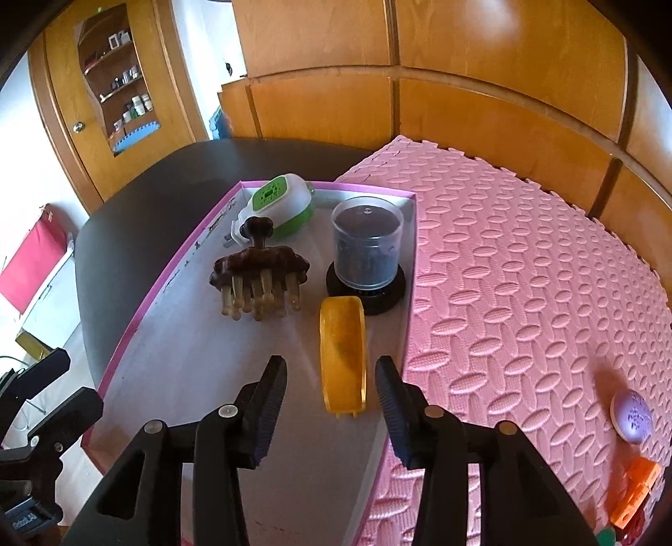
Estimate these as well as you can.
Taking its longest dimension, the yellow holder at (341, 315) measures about 0.066 m.
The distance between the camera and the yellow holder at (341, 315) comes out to 0.145 m.
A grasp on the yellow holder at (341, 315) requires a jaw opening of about 0.025 m.
